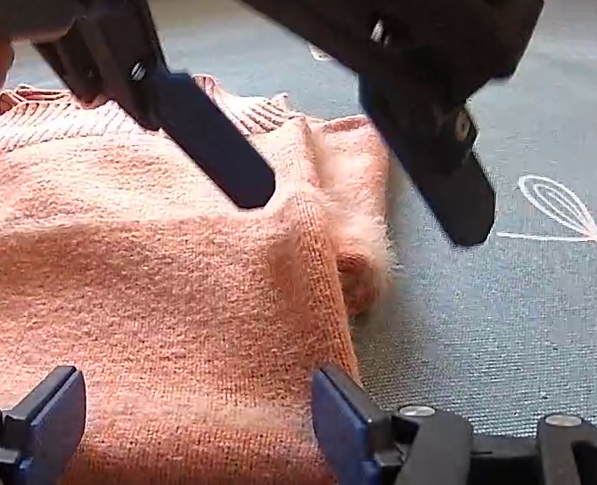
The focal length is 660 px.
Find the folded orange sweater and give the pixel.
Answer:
(10, 295)

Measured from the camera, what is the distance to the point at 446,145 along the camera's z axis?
134 millimetres

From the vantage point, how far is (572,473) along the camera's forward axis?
0.078 meters

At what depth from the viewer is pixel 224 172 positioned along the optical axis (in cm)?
20.1

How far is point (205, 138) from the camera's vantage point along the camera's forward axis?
0.197 meters

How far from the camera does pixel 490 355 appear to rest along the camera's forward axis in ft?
0.747

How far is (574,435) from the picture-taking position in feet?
0.290

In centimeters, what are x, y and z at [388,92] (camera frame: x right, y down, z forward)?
(1.8, -2.9, 12.5)

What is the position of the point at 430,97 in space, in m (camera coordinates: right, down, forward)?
(0.026, -0.027, 0.124)

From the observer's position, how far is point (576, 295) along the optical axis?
0.836 feet

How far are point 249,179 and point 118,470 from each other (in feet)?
0.317

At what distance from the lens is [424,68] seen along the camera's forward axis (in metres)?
0.119
